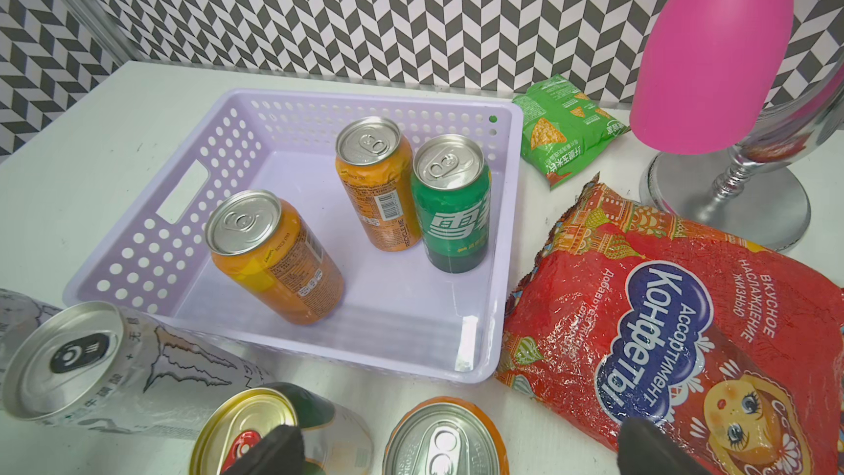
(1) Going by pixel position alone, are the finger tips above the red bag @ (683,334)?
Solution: No.
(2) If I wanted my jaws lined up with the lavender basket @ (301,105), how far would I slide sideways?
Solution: Probably 6.3 inches left.
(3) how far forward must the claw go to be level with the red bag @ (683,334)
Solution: Estimated 5.1 inches.
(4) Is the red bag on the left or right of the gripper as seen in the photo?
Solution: Hmm, right.
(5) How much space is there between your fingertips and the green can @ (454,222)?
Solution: About 7.1 inches.
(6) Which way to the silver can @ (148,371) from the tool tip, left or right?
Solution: Left, I think.
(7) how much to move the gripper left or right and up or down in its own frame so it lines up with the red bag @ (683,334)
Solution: You'd move 6.9 inches right and 2.9 inches down.
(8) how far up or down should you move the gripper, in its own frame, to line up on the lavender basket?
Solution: 2.2 inches up relative to the gripper axis.
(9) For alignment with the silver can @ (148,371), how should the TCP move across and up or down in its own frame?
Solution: You'd move 6.2 inches left and 1.8 inches down.
